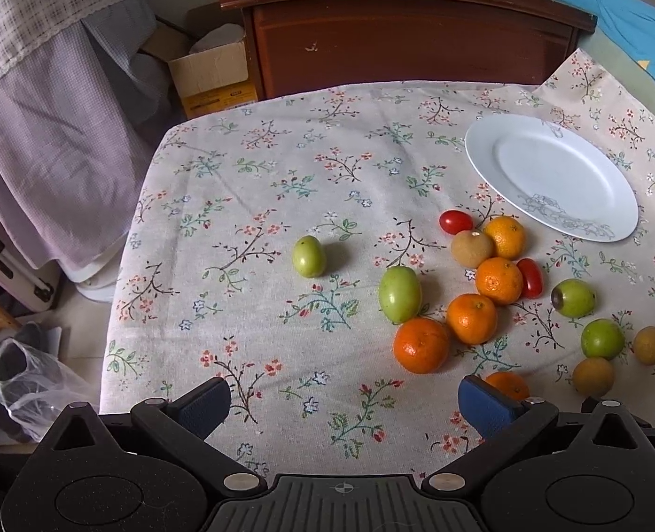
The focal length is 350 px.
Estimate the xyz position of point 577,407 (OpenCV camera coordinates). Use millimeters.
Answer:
(158, 86, 166)

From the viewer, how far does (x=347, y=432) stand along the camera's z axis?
0.179 metres

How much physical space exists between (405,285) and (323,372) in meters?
0.072

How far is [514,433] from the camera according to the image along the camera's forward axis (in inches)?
2.80

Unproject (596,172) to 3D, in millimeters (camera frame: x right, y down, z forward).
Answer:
(304, -116, 305)

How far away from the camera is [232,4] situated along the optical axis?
0.968ft

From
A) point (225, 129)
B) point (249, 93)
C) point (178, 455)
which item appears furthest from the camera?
point (249, 93)

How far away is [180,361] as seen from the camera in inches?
8.29

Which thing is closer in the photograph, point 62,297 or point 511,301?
point 511,301

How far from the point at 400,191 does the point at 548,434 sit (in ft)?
0.802

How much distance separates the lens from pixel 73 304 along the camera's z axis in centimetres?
65.7

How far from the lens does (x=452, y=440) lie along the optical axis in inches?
6.61

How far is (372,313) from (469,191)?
0.156 metres

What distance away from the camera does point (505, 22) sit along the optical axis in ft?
1.084

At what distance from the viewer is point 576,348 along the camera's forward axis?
7.58 inches

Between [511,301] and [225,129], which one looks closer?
[511,301]

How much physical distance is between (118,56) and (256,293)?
432 millimetres

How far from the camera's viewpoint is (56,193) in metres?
0.433

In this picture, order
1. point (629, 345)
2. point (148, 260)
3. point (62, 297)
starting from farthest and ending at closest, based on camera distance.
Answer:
point (62, 297) > point (148, 260) > point (629, 345)

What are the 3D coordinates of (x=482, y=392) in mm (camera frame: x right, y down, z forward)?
(56, 45, 112)

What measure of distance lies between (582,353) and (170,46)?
0.731 m

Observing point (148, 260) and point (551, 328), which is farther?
point (148, 260)

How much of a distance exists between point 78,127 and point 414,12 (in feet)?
1.587
